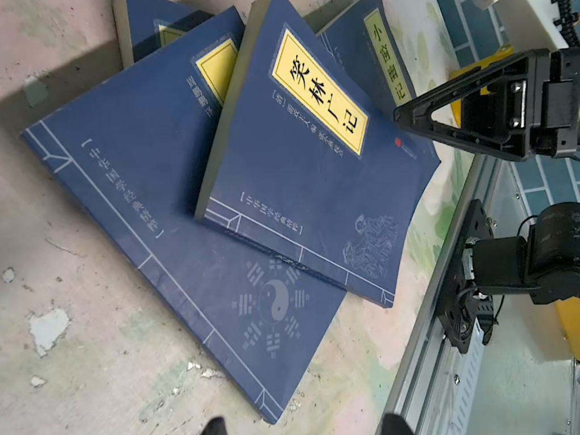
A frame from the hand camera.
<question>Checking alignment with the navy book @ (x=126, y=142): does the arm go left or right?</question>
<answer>left</answer>
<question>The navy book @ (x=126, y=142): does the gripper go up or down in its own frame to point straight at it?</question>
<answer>up</answer>
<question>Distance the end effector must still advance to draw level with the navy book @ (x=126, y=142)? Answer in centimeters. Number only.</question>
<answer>10.3</answer>
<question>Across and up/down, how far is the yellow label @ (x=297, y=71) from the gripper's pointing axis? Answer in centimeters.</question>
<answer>0.1 to the left / 5.4 up</answer>
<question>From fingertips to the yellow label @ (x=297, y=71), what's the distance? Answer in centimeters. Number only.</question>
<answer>18.9</answer>
